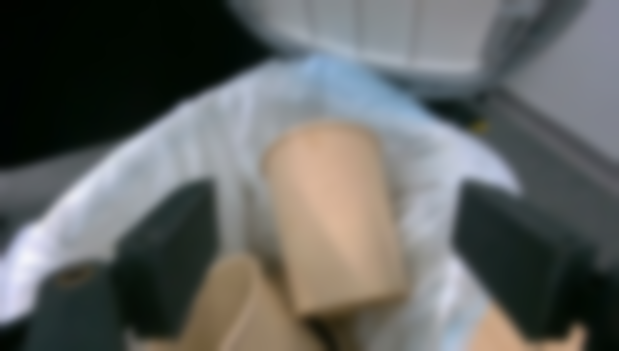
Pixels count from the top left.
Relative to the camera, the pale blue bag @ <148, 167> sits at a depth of 19.2 centimetres.
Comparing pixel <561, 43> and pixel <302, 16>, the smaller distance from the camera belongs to pixel <302, 16>.
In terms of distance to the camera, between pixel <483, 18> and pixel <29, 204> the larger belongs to pixel <29, 204>.
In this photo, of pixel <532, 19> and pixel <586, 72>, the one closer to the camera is pixel <532, 19>.
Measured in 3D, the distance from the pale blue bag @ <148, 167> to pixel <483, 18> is 19.3 centimetres.
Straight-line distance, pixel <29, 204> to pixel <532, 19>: 185.3 centimetres.
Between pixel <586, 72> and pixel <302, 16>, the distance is 148.0 centimetres.
